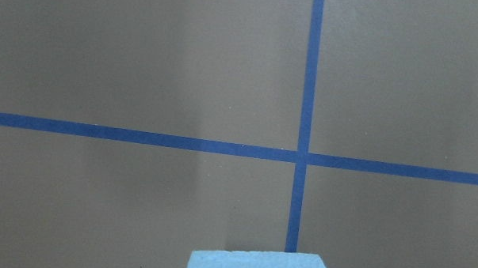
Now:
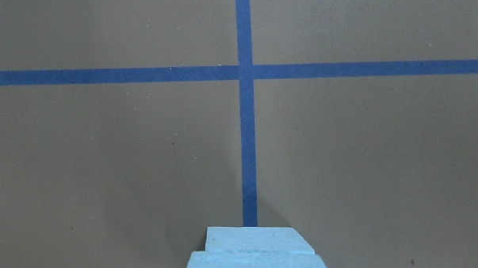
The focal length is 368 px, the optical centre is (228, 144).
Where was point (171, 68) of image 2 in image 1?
[243, 145]
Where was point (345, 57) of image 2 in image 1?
[380, 157]
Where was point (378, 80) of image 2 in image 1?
[402, 179]
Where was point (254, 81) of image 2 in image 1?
[307, 165]
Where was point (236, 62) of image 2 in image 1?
[295, 149]
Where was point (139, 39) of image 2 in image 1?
[221, 118]
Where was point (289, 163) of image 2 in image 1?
[324, 235]
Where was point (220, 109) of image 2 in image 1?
[277, 184]
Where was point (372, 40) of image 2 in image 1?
[402, 147]
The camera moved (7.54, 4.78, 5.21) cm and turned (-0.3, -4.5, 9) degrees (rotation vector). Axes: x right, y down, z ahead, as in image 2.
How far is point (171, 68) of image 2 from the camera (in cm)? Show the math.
Match in image 1: (243, 145)
Lens distortion: small
Without the rotation = (243, 145) rotated by (0.3, 4.5, -9) degrees = (272, 138)
Shift in x = 272 - 171 = 101 px
Pixels from centre = 272 - 228 = 44 px
Depth = (focal length * move right - pixels from centre * move ahead) / shift = (368 * 7.54 - 44 * 5.21) / 101 = (2774.72 - 229.24) / 101 = 2545.48 / 101 = 25.2 cm
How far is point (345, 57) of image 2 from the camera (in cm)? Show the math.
Match in image 1: (380, 157)
Lens distortion: small
Without the rotation = (380, 157) rotated by (0.3, 4.5, -9) degrees = (415, 128)
Shift in y = 128 - 57 = 71 px
Pixels from centre = 128 - 144 = -16 px
Depth = (focal length * move down - pixels from centre * move ahead) / shift = (368 * 4.78 - (-16) * 5.21) / 71 = (1759.04 - (-83.36)) / 71 = 1842.4 / 71 = 25.9 cm
